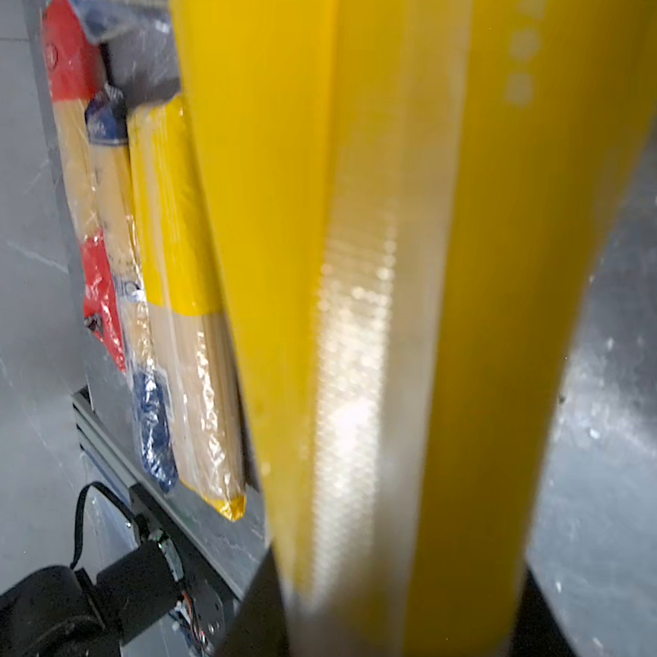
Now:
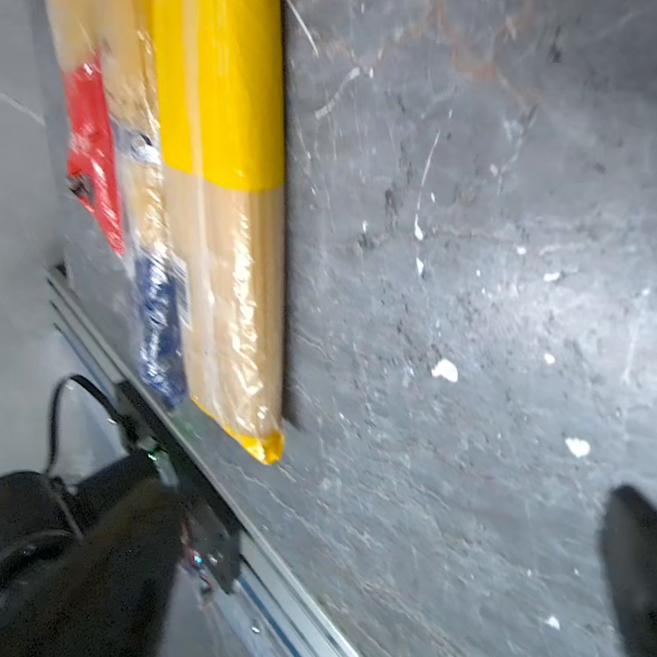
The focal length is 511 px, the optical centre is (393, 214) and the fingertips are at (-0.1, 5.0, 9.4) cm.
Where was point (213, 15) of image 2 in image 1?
[168, 206]
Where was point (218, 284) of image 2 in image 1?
[188, 383]
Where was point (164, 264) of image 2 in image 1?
[153, 375]
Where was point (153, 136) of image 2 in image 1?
[140, 283]
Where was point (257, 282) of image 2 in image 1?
[213, 378]
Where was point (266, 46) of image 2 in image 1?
[201, 221]
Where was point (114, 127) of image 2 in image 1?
[114, 279]
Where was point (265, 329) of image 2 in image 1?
[223, 412]
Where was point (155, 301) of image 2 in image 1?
[149, 404]
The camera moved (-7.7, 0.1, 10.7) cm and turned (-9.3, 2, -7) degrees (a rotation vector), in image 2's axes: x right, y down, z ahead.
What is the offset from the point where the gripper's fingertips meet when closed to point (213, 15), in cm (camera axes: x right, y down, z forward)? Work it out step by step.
Match in image 1: (168, 206)
Lens distortion: small, but non-square pixels can throw off triangulation
Estimated depth ~ 20.5 cm
Right of the camera ~ -7.2 cm
Down from the camera ~ -7.5 cm
Offset = (right, down, depth) - fingertips = (-7.2, -7.5, 20.5) - (-0.1, 5.0, 9.4) = (-7.1, -12.5, 11.1) cm
Between the fingers? no
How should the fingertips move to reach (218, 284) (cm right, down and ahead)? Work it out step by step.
Match in image 1: (188, 383)
Lens distortion: small
With the camera's turn undone = (188, 383) rotated by (9.3, -2, 7) degrees = (161, 271)
Disparity in x = 161 - 218 = -57 px
Pixels from centre = 161 - 393 = -232 px
Depth = (focal length * move right - pixels from centre * move ahead) / disparity = (511 * (-7.7) - (-232) * 10.7) / (-57) = (-3934.7 - (-2482.4)) / (-57) = -1452.3 / (-57) = 25.5 cm
Right of the camera ~ -8.7 cm
Down from the camera ~ 3.3 cm
Offset = (right, down, depth) - fingertips = (-8.7, 3.3, 25.5) - (-0.1, 5.0, 9.4) = (-8.6, -1.7, 16.1) cm
Between the fingers? no
